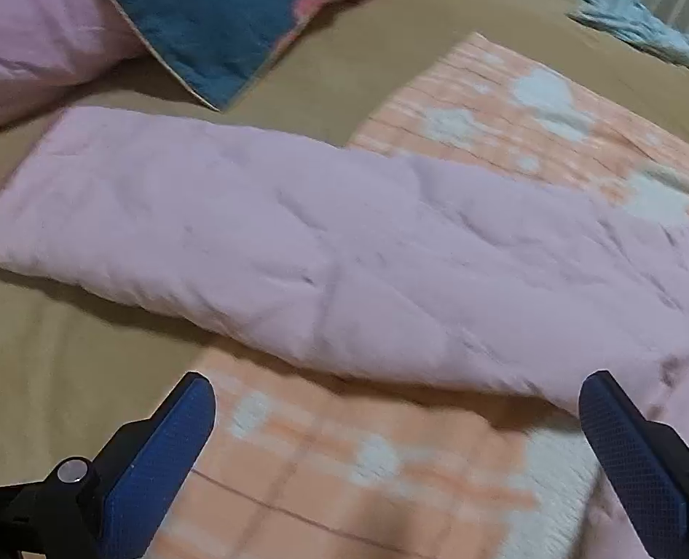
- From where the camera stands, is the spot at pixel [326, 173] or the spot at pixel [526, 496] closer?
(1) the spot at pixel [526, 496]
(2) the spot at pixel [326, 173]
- (1)
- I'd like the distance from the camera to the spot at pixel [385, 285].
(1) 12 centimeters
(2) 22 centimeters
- (2)
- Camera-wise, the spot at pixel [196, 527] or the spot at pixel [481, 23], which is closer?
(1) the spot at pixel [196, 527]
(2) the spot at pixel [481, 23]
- (1)
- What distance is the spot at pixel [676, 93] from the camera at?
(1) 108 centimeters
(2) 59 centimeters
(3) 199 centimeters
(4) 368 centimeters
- (2)
